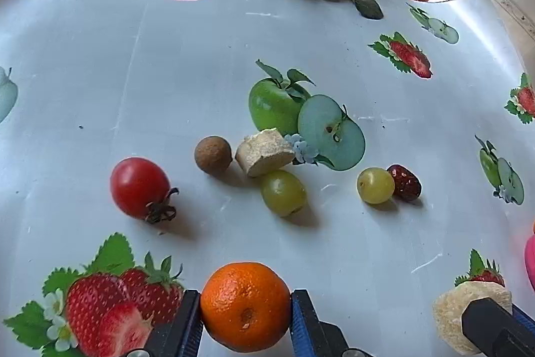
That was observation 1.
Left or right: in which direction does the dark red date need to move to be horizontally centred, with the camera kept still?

left

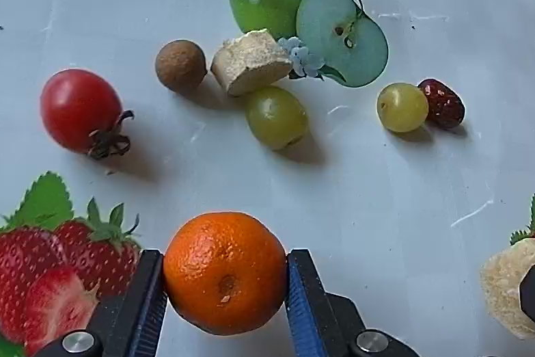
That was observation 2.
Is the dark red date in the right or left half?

right

